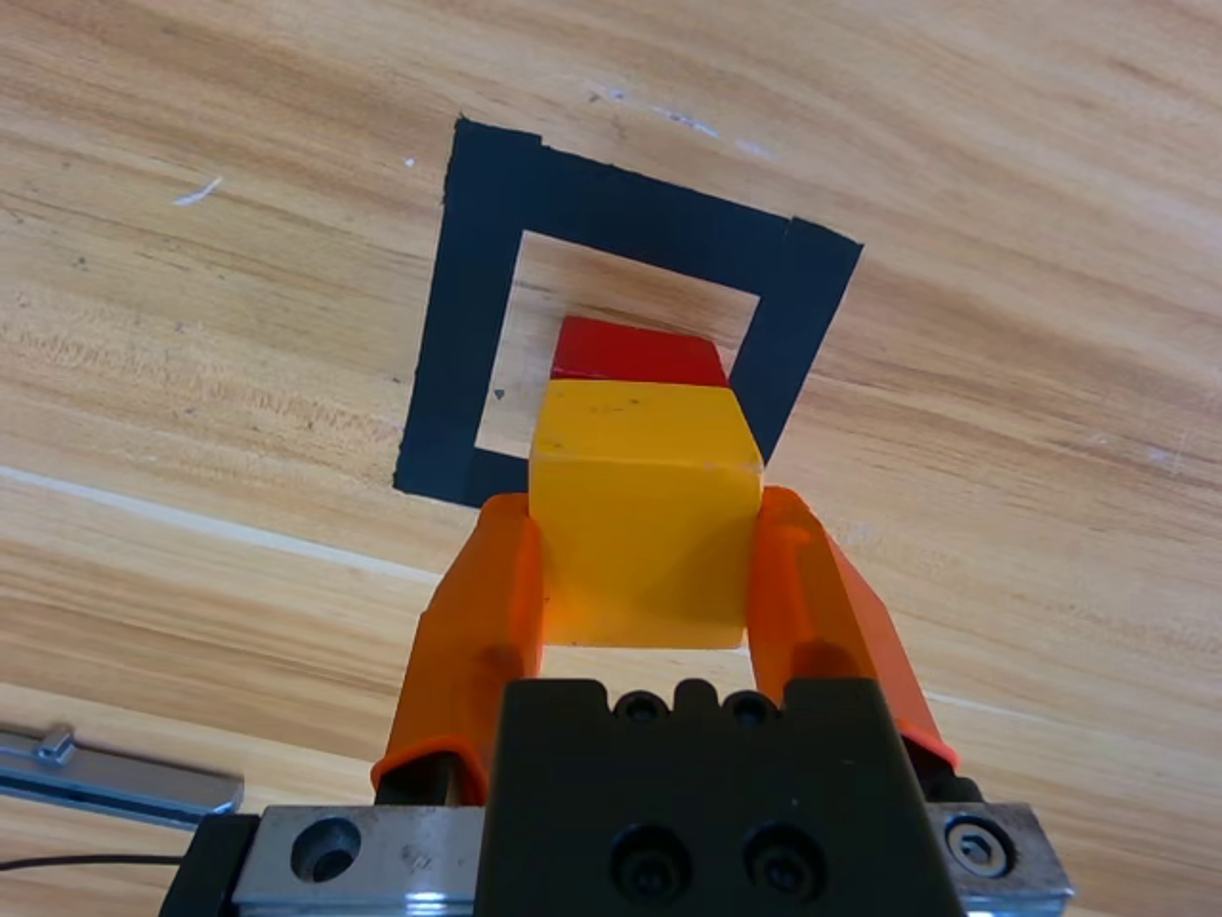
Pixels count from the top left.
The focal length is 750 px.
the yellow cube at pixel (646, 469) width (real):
0.04 meters.
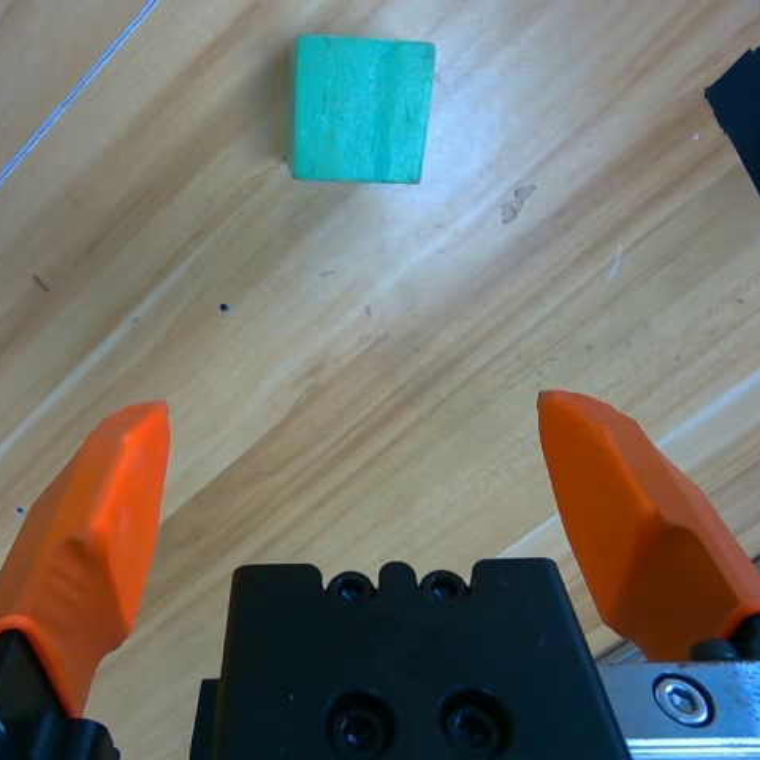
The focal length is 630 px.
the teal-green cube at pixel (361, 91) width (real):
0.04 meters.
